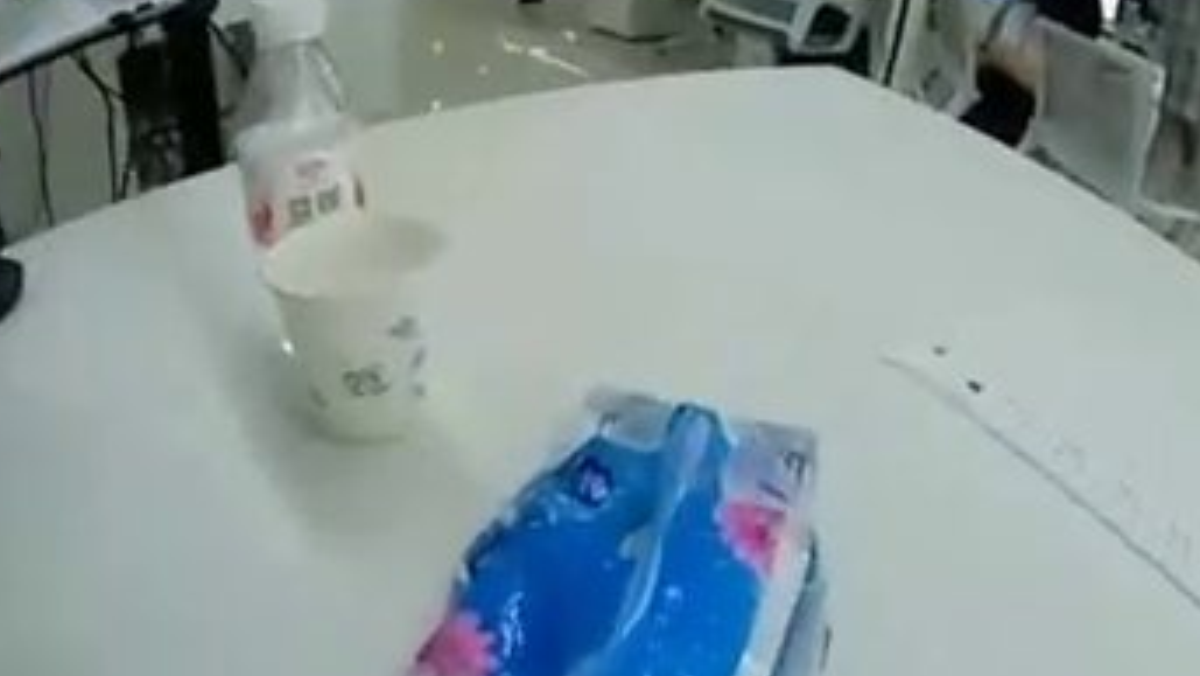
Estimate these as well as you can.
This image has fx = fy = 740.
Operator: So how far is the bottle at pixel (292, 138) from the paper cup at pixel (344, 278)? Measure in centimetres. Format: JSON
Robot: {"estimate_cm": 8}
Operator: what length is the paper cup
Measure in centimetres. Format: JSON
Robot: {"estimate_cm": 10}
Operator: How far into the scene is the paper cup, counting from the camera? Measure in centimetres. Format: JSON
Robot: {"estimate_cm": 27}
